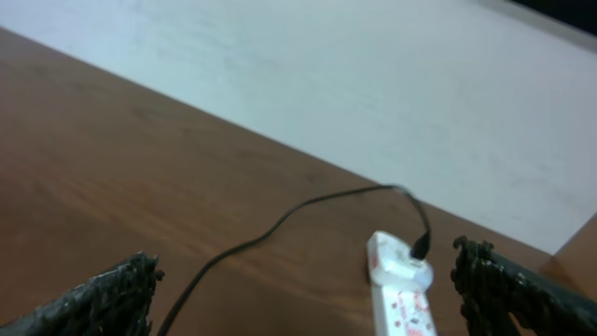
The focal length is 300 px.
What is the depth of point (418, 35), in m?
0.510
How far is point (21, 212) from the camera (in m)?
0.299
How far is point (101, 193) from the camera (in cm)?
35.3
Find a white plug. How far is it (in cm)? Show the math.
Position in the image: (401, 274)
Opposite edges: (372, 285), (432, 281)
Size in pixels = √((432 - 372)² + (285 - 281)²) = 60 px
True size ≈ 6.8 cm
Depth = focal length × true size / size in pixels = 300 × 6.8 / 60 = 34.0 cm
